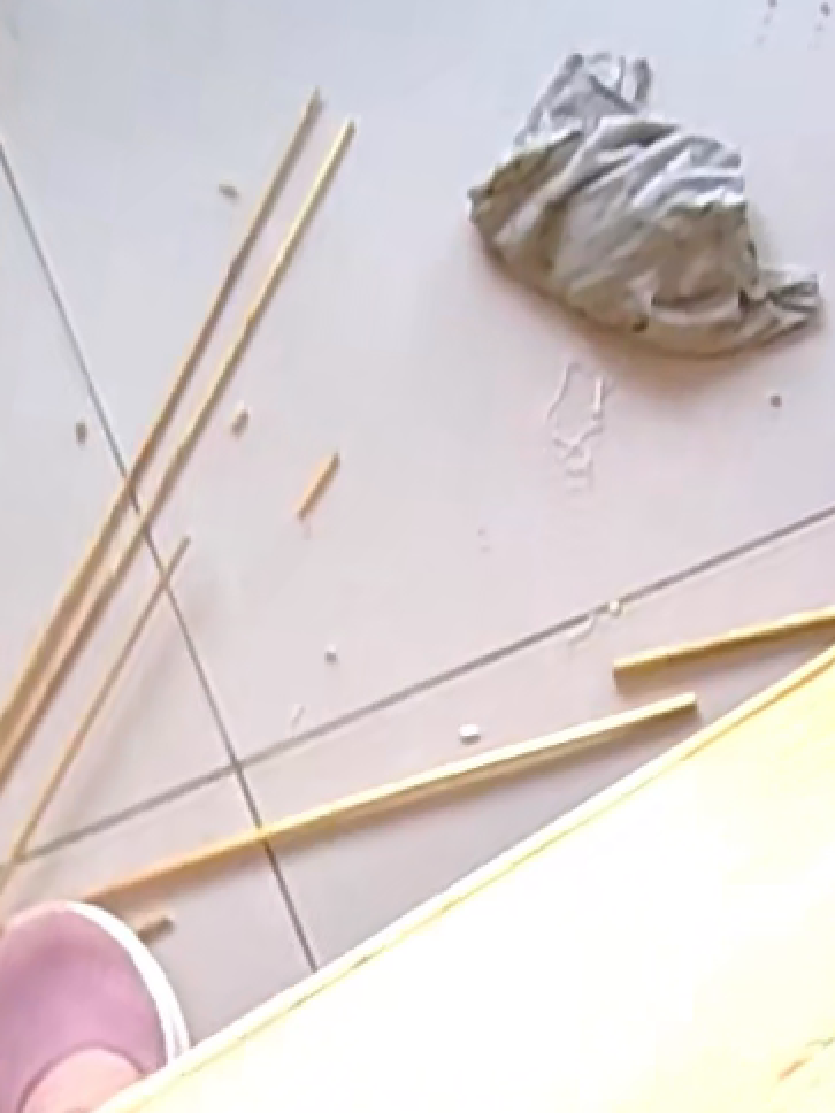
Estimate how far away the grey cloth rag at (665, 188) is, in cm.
77.2
